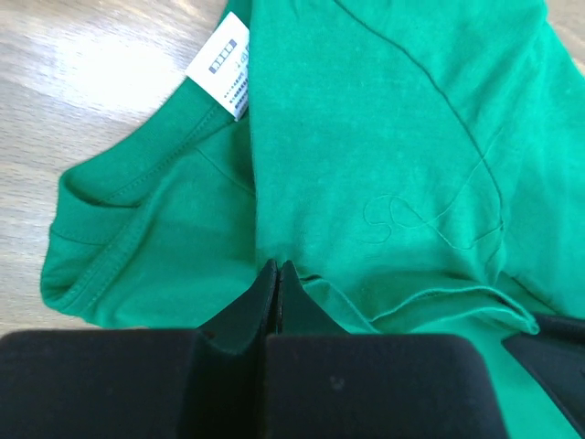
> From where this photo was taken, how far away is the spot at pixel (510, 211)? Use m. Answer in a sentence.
From where the picture was taken, the spot at pixel (510, 211) is about 0.220m away.
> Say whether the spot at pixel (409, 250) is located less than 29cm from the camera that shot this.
Yes
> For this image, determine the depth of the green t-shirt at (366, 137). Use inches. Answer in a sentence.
Looking through the camera, the green t-shirt at (366, 137) is about 6.9in away.
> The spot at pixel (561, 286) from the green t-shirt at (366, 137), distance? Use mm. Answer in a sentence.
The segment joining the spot at pixel (561, 286) and the green t-shirt at (366, 137) has a length of 191mm.
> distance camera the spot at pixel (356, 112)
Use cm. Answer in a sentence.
Relative to the camera, the spot at pixel (356, 112) sits at a depth of 17.3cm.
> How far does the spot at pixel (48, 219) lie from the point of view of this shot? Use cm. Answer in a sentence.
The distance between the lens and the spot at pixel (48, 219) is 15.7cm.
